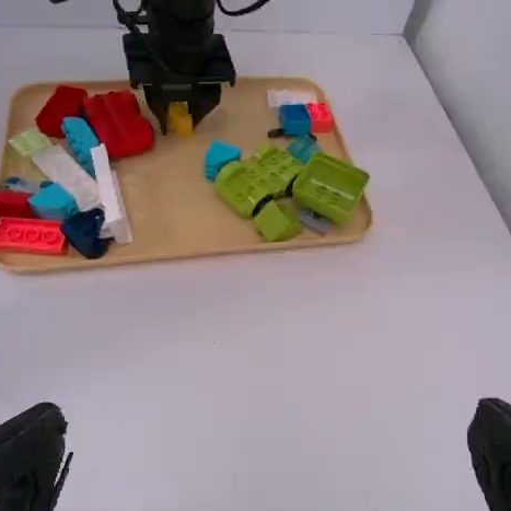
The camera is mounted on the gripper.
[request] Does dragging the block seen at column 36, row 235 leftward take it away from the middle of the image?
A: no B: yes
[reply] B
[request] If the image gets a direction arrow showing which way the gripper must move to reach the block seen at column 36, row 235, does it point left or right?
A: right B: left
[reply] B
